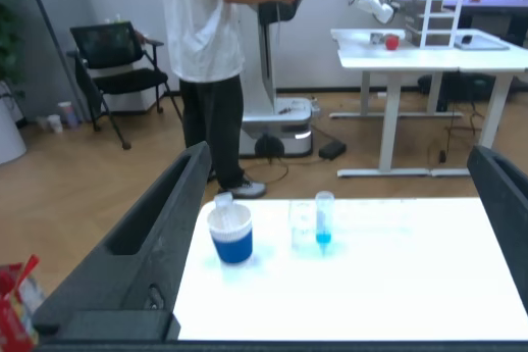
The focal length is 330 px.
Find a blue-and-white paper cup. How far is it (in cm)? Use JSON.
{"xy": [231, 239], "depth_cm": 52.5}
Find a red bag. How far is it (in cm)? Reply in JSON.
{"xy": [18, 296], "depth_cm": 104.8}
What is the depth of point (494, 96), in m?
1.835
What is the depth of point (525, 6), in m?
2.751
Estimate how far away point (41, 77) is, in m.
2.634
